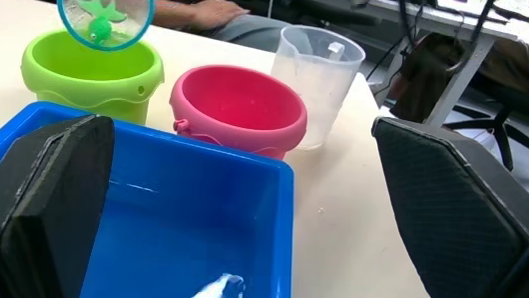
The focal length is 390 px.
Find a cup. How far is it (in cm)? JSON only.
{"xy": [316, 63], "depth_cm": 39.0}
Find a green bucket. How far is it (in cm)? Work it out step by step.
Position in the image: (113, 83)
Edge pixels: (23, 54), (156, 86)
Apparent size = √((156 - 23)² + (86 - 54)²) = 137 px
Real size ≈ 10.7 cm
Depth = focal length × real size / apparent size = 390 × 10.7 / 137 = 30.5 cm
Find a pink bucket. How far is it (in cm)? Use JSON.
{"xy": [233, 107], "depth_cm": 38.8}
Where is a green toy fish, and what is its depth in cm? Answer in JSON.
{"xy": [106, 15], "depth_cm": 32.1}
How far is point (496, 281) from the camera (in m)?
0.060
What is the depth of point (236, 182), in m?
0.296
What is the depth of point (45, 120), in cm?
28.1
